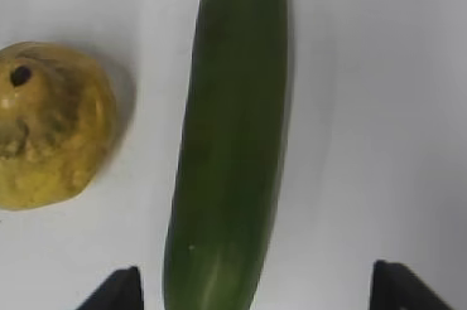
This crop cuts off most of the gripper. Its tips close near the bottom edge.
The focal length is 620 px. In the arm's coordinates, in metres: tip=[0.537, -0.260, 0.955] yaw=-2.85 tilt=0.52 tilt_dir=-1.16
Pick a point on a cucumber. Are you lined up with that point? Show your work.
Cucumber: at (229, 137)
Where the gripper would land: (271, 264)
Error right in the picture ~ -0.016 m
Error up in the picture ~ 0.053 m
Picture right, in the arm's axes = (cos(yaw), sin(yaw)) = (cos(-2.85), sin(-2.85)) = (-0.958, -0.287)
Picture up, in the arm's axes = (-sin(yaw), cos(yaw)) = (0.287, -0.958)
Move = error right * picture right + error up * picture up = -0.016 * (-0.958, -0.287) + 0.053 * (0.287, -0.958) = (0.031, -0.046) m
New position = tip + move = (0.537, -0.260) + (0.031, -0.046) = (0.568, -0.306) m
Length of the move = sqrt(0.031**2 + (-0.046)**2) = 0.055 m
Lined up (within 0.02 m)? 0.055 >= 0.02, so no
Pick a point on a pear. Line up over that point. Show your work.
Pear: at (23, 125)
Where the gripper would land: (271, 264)
Error right in the picture ~ -0.088 m
Error up in the picture ~ 0.054 m
Picture right, in the arm's axes = (cos(yaw), sin(yaw)) = (cos(-2.85), sin(-2.85)) = (-0.958, -0.287)
Picture up, in the arm's axes = (-sin(yaw), cos(yaw)) = (0.287, -0.958)
Move = error right * picture right + error up * picture up = -0.088 * (-0.958, -0.287) + 0.054 * (0.287, -0.958) = (0.100, -0.026) m
New position = tip + move = (0.537, -0.260) + (0.100, -0.026) = (0.637, -0.286) m
Length of the move = sqrt(0.100**2 + (-0.026)**2) = 0.103 m
Lined up already (within 0.02 m)? 0.103 >= 0.02, so no
